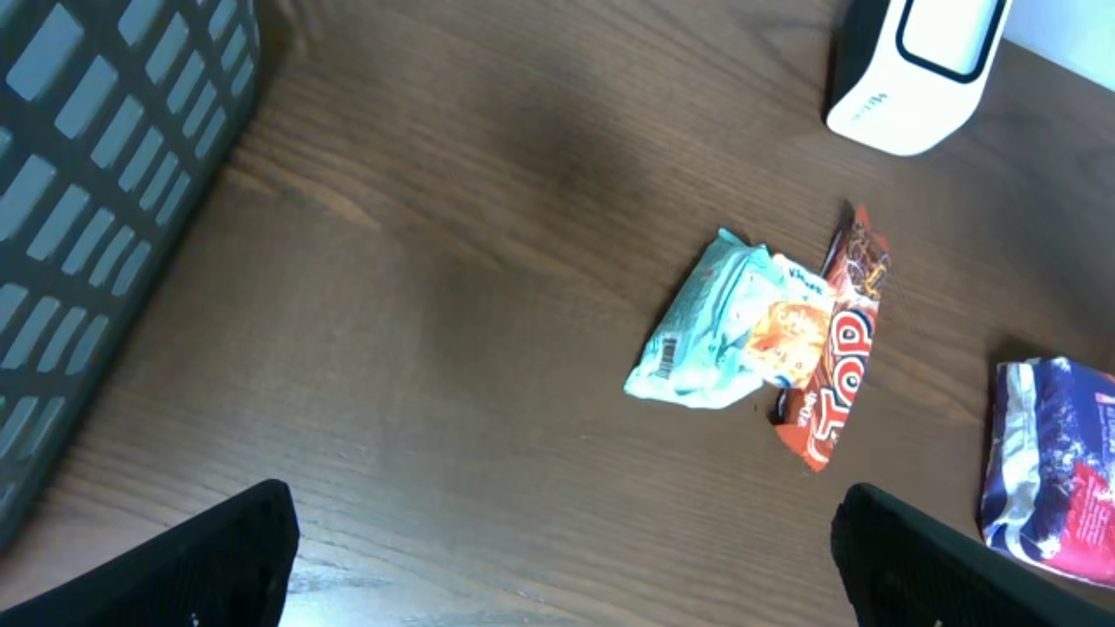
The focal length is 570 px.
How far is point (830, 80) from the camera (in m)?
0.435
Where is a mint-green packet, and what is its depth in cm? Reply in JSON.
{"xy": [690, 373], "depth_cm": 31.9}
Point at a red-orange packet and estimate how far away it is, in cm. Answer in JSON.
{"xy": [814, 408], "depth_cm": 35.2}
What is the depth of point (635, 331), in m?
0.356
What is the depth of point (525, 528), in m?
0.317
